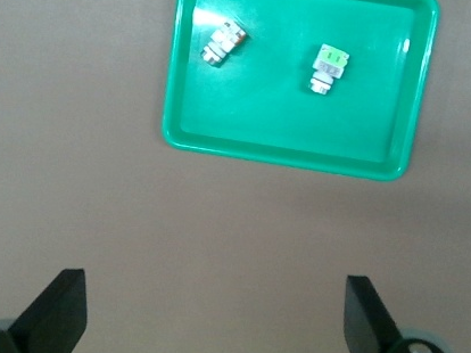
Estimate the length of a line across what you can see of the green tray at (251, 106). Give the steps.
Actual size ≈ 33.4 cm
Opposite edges: (172, 51), (422, 88)
Size in pixels = √((422 − 172)² + (88 − 51)²) = 253 px
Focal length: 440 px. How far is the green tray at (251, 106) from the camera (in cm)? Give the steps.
Depth = focal length × actual size ÷ size in pixels = 440 × 33.4 ÷ 253 = 58.1 cm
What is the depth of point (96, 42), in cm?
61.2
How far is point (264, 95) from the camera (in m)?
0.613
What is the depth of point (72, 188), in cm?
64.7
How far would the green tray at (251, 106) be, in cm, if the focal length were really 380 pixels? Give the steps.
Depth = focal length × actual size ÷ size in pixels = 380 × 33.4 ÷ 253 = 50.2 cm
